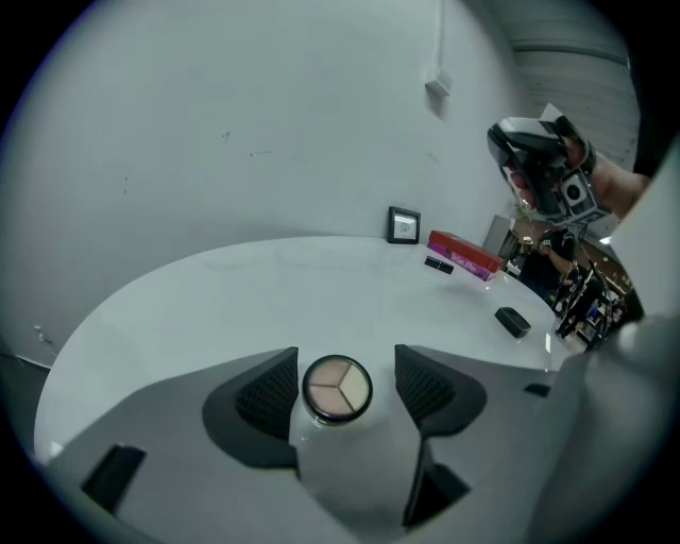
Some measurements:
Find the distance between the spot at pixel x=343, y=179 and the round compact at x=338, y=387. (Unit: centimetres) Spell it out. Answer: forty-two centimetres
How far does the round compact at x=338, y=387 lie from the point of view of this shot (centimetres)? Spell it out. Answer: eight centimetres
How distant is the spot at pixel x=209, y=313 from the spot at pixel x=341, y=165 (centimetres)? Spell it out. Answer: forty centimetres
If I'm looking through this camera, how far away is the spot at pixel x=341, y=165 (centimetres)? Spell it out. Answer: thirty-five centimetres
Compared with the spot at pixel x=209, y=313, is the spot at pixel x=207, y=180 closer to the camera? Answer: no
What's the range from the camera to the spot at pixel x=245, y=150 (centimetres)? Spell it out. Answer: twenty-five centimetres
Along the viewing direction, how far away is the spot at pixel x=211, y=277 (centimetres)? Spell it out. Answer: nineteen centimetres
